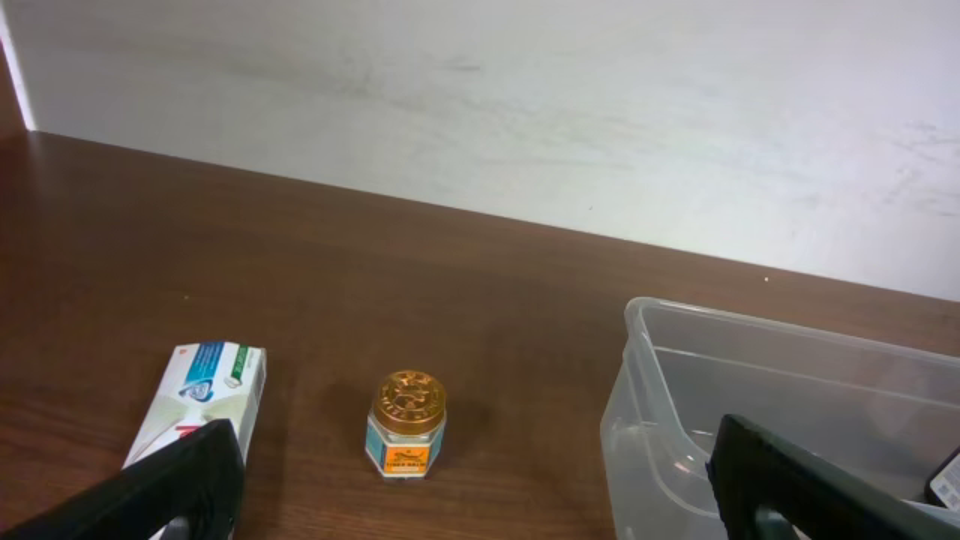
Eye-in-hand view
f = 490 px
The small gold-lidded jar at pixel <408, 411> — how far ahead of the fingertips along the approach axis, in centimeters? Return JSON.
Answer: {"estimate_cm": 13}
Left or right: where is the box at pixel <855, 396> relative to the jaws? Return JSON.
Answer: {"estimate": "right"}
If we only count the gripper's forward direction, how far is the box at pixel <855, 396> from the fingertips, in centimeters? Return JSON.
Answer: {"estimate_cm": 18}
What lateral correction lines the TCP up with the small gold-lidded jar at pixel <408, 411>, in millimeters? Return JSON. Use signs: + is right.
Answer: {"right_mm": -38}
